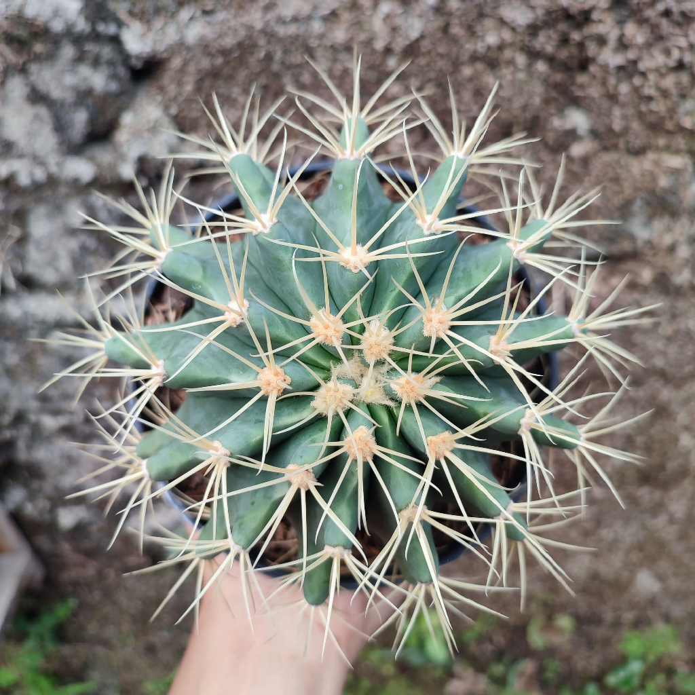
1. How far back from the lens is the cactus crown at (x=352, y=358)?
0.245 metres
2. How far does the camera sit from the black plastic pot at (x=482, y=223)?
0.315 metres
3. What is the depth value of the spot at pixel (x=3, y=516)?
0.399 metres
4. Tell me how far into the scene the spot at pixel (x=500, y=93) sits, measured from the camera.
0.349 metres
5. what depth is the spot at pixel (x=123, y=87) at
0.353 metres
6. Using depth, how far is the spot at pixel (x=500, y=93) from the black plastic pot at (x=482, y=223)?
0.067 metres
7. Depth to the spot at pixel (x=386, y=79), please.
0.350 metres
